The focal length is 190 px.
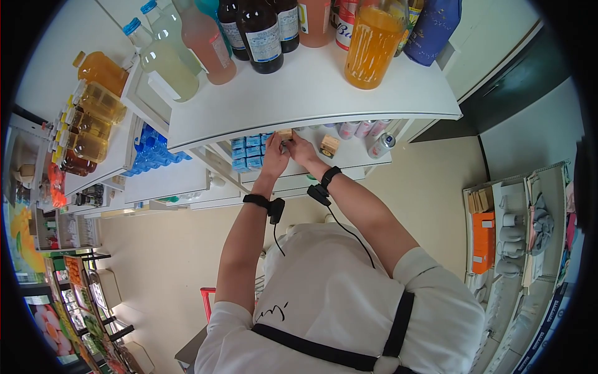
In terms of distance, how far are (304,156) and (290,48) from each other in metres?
0.30

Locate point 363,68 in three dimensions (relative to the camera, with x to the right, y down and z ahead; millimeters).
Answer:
(97, -171, 232)

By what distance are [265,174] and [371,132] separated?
440 mm

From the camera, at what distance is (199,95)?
11.85 inches

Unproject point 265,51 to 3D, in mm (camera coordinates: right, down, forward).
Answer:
(-50, -208, 244)

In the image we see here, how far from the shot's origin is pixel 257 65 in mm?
290

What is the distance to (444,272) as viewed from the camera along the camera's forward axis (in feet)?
0.66

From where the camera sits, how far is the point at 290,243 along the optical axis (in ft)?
1.63

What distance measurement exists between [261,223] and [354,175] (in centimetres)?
78.0

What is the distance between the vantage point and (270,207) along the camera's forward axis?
1.674 ft

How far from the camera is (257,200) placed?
1.583 feet

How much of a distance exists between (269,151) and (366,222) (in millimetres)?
328

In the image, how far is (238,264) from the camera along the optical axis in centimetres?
37.7

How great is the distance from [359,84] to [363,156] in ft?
1.44

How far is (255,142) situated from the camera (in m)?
0.64

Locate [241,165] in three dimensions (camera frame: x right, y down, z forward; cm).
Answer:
(-19.1, -6.6, 63.2)

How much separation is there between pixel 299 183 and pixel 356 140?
0.73m

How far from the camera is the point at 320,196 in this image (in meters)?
0.50
